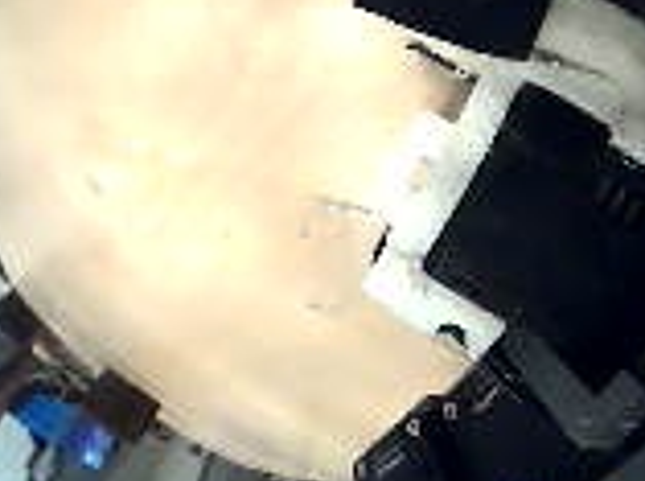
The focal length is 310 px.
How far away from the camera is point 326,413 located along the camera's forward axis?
0.180 m

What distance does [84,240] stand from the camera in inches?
5.97

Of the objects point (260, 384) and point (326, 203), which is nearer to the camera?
point (326, 203)

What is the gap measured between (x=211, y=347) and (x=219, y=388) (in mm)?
76

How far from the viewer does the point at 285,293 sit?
0.349 ft

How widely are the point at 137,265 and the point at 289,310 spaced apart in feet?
0.263

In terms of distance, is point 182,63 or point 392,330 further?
point 392,330

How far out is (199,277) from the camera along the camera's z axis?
12.1 centimetres

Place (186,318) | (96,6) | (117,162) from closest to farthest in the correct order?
(96,6) < (117,162) < (186,318)

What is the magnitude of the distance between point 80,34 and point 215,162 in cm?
6.2

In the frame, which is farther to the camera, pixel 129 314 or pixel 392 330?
pixel 129 314

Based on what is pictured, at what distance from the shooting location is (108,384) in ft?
1.446

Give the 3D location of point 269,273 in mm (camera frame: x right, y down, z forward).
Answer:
(-17, 11, 102)

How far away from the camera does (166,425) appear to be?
2.191 feet

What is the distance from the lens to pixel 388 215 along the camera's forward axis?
2.82 inches

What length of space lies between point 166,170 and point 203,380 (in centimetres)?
19.0

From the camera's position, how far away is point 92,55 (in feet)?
0.231

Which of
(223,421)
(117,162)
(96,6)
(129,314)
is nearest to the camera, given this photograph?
(96,6)

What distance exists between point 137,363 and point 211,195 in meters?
0.305

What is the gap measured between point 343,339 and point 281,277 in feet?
0.112

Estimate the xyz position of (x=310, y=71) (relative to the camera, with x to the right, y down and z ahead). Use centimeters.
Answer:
(-0.3, -3.3, 5.5)

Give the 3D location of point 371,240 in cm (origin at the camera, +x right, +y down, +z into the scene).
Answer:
(1.2, 0.0, 7.8)

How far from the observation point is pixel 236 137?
72 millimetres
